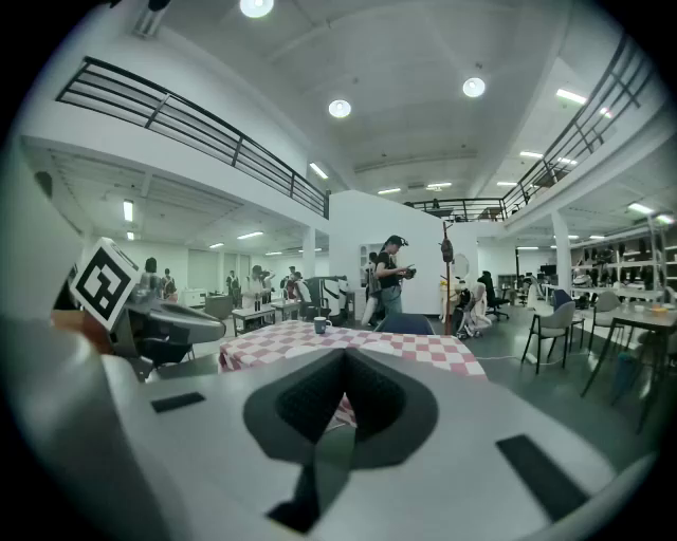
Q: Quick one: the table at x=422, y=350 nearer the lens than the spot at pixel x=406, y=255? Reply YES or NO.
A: YES
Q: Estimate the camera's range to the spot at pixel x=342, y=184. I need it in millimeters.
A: 5615 mm
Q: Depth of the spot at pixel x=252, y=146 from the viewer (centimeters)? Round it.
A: 241 cm
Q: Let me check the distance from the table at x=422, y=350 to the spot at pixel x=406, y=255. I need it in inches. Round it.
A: 133 in
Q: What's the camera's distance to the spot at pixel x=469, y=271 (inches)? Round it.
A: 131 in
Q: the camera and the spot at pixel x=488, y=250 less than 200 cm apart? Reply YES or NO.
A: NO
